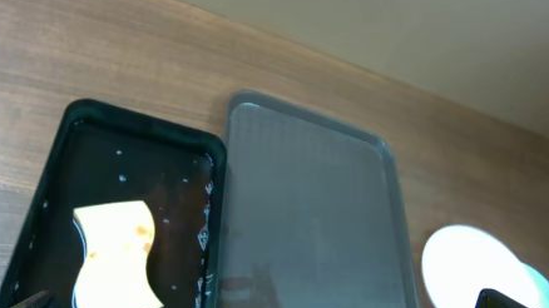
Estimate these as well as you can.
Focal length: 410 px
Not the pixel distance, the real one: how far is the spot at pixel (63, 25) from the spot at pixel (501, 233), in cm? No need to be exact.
Best guess: 77 centimetres.
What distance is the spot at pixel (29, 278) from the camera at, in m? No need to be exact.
Somewhere near 0.36 metres.
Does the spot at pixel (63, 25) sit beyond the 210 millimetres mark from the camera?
yep
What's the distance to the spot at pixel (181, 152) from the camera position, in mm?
I'd estimate 504 millimetres.
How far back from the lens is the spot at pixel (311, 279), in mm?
That's 500 millimetres.
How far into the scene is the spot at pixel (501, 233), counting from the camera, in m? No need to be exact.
It's 0.72 metres away.
